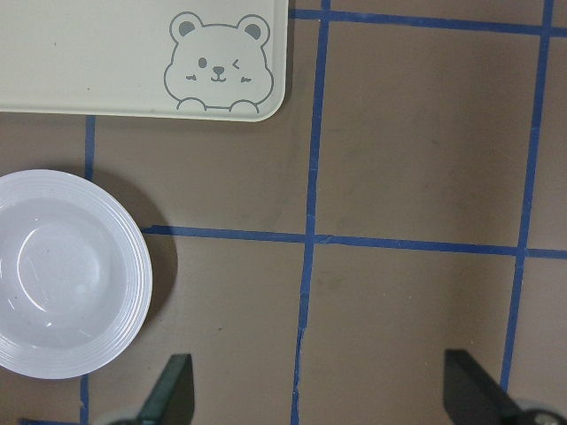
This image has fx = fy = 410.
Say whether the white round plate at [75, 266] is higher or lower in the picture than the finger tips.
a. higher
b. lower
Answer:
a
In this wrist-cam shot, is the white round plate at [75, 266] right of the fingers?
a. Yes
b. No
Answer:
b
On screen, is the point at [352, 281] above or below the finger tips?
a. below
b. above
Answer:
b
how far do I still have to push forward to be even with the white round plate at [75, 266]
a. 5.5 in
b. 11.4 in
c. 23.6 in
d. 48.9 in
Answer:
b
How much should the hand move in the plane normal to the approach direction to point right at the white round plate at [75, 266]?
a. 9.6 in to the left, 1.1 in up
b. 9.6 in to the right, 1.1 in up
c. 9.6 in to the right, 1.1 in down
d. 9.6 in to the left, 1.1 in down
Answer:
d
